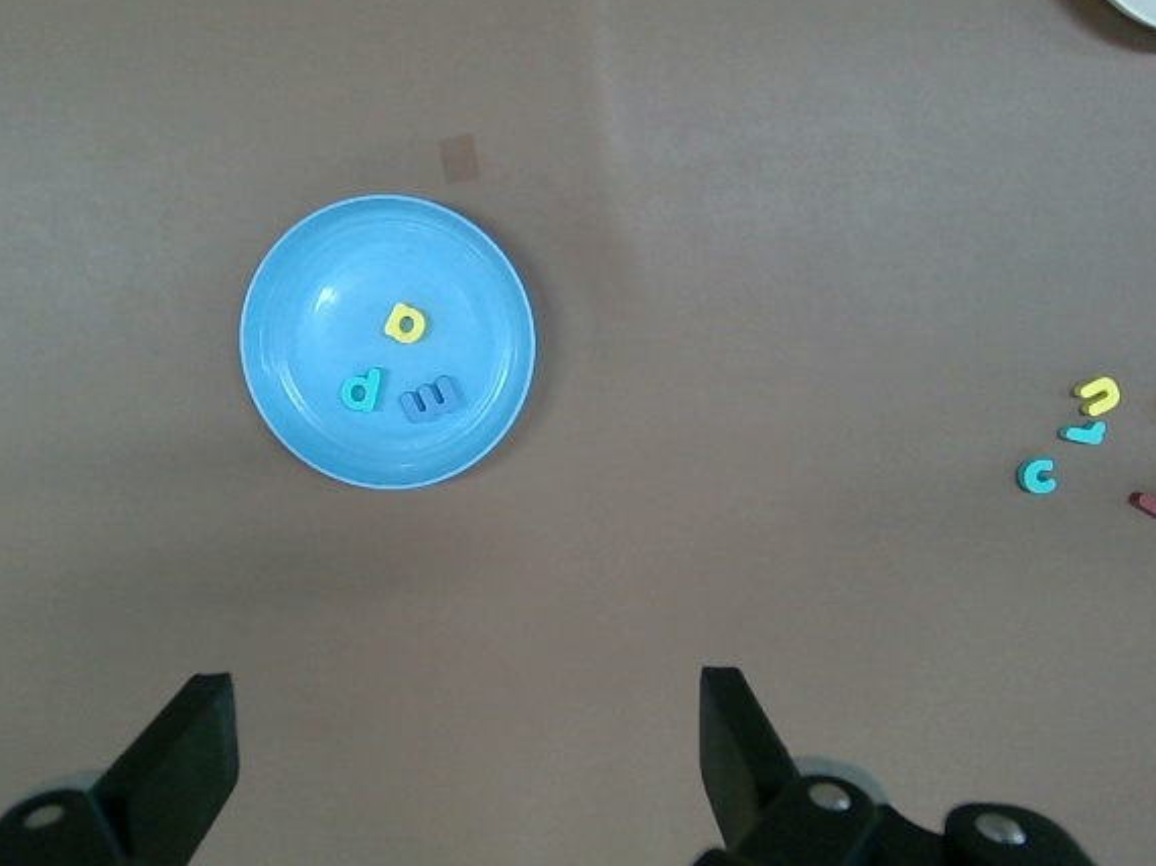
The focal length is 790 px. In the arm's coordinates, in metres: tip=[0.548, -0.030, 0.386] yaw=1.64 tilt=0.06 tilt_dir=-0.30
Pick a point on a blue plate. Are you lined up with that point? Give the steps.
Blue plate: at (386, 323)
Where the gripper would land: (517, 404)
Offset right in the image ≈ -0.090 m
Offset up in the image ≈ 0.054 m
Image right, in the arm's axes = (cos(yaw), sin(yaw)) = (cos(1.64), sin(1.64)) = (-0.069, 0.998)
Image up, in the arm's axes = (-sin(yaw), cos(yaw)) = (-0.998, -0.069)
Move = offset right × image right + offset up × image up = -0.090 × (-0.069, 0.998) + 0.054 × (-0.998, -0.069) = (-0.048, -0.094) m
Target = tip + move = (0.548, -0.030) + (-0.048, -0.094) = (0.500, -0.124) m
Distance to move = √((-0.048)² + (-0.094)²) = 0.106 m
Lined up (within 0.02 m)? 0.106 ≥ 0.02, so no
